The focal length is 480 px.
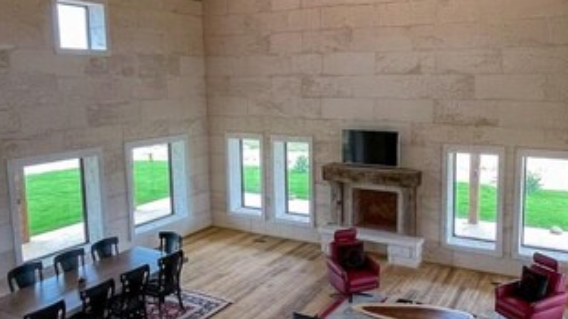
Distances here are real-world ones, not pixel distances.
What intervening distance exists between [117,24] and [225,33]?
2.13m

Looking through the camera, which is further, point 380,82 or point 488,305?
point 380,82

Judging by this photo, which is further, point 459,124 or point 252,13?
point 252,13

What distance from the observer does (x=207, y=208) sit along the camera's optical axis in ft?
35.1

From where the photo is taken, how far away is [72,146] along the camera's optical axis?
8.07 metres

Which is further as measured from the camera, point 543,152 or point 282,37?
point 282,37

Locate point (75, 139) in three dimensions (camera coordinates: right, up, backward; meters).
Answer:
(-3.31, 0.35, -8.11)

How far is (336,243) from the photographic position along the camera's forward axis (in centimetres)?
748

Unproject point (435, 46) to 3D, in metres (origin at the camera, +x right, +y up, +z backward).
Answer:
(2.53, 1.88, -7.62)

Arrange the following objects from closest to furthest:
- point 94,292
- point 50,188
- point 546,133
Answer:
1. point 94,292
2. point 546,133
3. point 50,188

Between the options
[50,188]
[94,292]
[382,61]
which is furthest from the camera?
[50,188]

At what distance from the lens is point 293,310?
272 inches

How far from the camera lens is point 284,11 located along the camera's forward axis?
903cm

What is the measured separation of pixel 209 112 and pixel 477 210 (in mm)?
5816

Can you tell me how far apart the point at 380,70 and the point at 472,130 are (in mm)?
1871

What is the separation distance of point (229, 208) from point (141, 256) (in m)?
3.54

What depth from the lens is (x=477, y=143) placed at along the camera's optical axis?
24.5ft

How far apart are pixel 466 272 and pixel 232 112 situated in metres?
5.50

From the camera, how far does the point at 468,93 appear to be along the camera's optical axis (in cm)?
745

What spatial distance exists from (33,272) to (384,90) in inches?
232

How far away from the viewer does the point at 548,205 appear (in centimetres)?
895

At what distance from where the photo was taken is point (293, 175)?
33.2ft

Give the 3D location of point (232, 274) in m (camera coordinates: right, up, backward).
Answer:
(-0.81, -1.91, -8.28)
